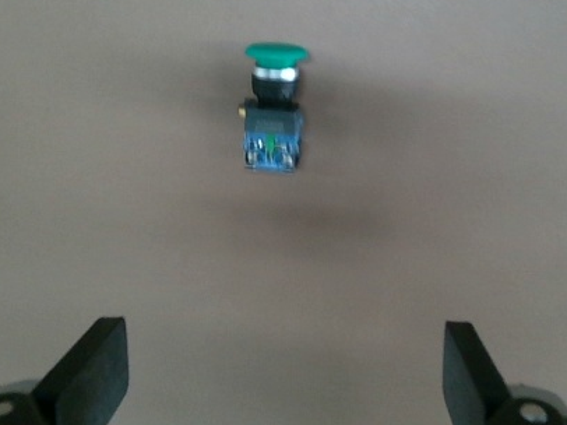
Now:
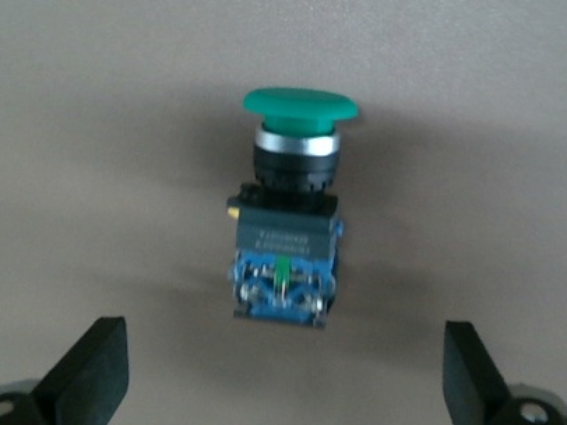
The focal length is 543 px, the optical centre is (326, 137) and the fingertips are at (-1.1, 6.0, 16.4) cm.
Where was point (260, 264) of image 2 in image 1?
[258, 140]
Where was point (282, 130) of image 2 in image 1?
[267, 65]
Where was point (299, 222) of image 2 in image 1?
[278, 115]
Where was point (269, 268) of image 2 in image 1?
[263, 142]
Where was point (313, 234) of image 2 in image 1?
[286, 121]
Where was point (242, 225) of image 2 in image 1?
[247, 118]
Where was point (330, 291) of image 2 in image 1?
[296, 152]
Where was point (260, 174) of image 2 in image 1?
[256, 90]
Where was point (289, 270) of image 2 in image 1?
[274, 142]
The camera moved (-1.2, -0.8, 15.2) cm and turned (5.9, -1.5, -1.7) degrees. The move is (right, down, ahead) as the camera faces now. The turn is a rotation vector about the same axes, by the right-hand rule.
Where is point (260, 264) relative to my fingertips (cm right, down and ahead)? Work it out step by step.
Match in image 1: (258, 140)
Lens distortion: small
Without the rotation = (258, 140) rotated by (-5.9, 1.5, 1.7) degrees = (271, 194)
Shift in y = 194 - 264 = -70 px
Pixels from centre = 194 - 137 = 57 px
Depth = (focal length * move down - pixels from centre * move ahead) / shift = (543 * (-0.8) - 57 * 15.2) / (-70) = (-434.4 - 866.4) / (-70) = -1300.8 / (-70) = 18.6 cm
Right of the camera = (x - centre x) * depth / focal length = (260 - 326) * 18.6 / 543 = -2.3 cm
Down from the camera = (y - centre y) * depth / focal length = (264 - 137) * 18.6 / 543 = 4.4 cm
Offset = (right, down, depth) - fingertips = (-2.3, 4.4, 18.6) - (-1.1, 6.0, 16.4) = (-1.2, -1.6, 2.2) cm
Is that point where the fingertips would close? no
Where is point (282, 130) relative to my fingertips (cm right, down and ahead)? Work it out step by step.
Match in image 1: (267, 65)
Lens distortion: small
Without the rotation = (267, 65) rotated by (-5.9, 1.5, 1.7) degrees = (283, 120)
Shift in y = 120 - 130 = -10 px
Pixels from centre = 120 - 137 = -17 px
Depth = (focal length * move down - pixels from centre * move ahead) / shift = (543 * (-0.8) - (-17) * 15.2) / (-10) = (-434.4 - (-258.4)) / (-10) = -176 / (-10) = 17.6 cm
Right of the camera = (x - centre x) * depth / focal length = (282 - 326) * 17.6 / 543 = -1.4 cm
Down from the camera = (y - centre y) * depth / focal length = (130 - 137) * 17.6 / 543 = -0.2 cm
Offset = (right, down, depth) - fingertips = (-1.4, -0.2, 17.6) - (-1.1, 6.0, 16.4) = (-0.3, -6.2, 1.2) cm
Is that point where the fingertips would close? no
